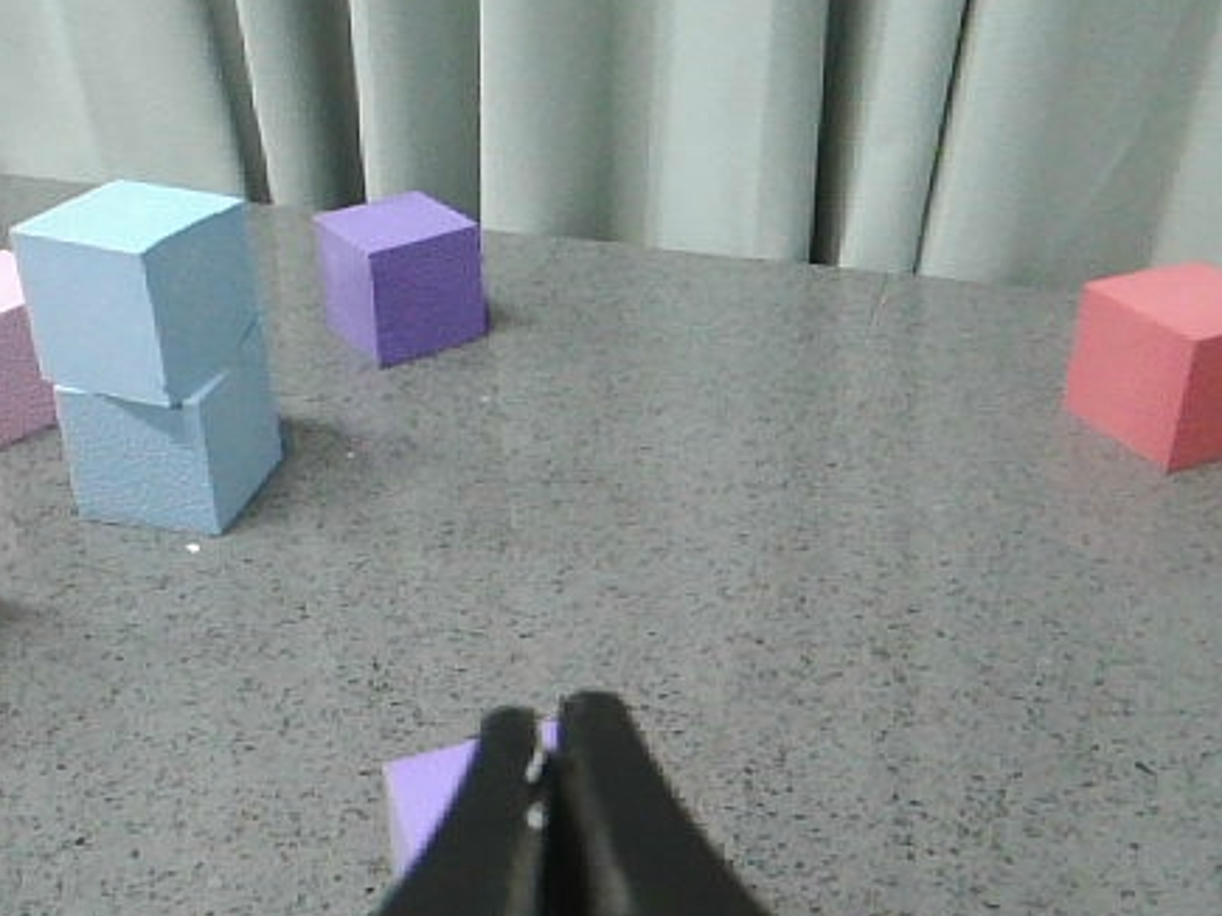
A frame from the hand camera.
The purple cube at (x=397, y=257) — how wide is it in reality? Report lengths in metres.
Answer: approx. 0.078 metres
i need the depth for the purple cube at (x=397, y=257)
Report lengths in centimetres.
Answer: approx. 64.0 centimetres
